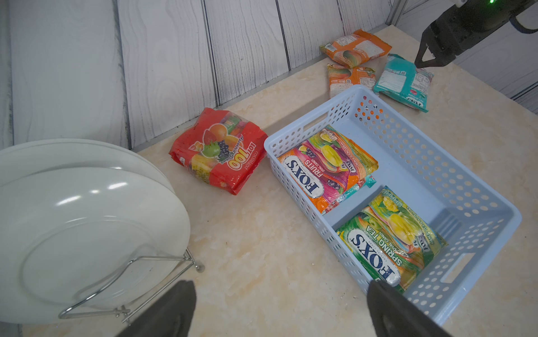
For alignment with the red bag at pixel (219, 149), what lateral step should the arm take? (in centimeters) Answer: 10.6 left
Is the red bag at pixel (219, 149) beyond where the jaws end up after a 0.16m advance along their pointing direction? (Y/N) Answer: Y
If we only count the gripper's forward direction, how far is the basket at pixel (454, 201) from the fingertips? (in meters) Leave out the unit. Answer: 0.223
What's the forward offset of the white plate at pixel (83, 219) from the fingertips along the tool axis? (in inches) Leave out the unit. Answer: 3.2
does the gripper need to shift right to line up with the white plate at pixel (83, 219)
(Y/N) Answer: N
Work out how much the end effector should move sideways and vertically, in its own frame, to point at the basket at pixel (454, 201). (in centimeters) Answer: 32.7 right, 10.2 down
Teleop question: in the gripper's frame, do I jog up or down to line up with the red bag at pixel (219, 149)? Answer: down
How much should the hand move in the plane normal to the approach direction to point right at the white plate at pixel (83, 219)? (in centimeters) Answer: 18.3 left, 2.6 down
